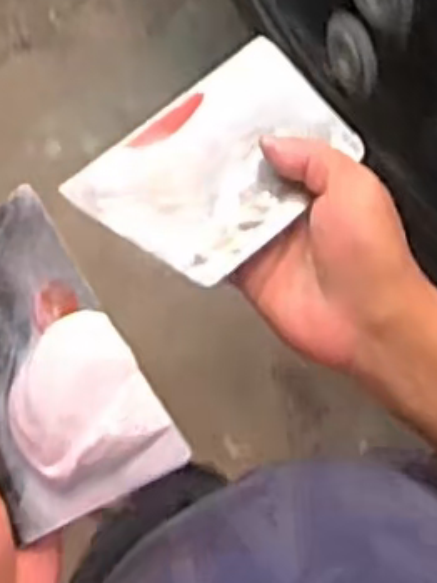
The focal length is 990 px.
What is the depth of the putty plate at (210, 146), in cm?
51.8
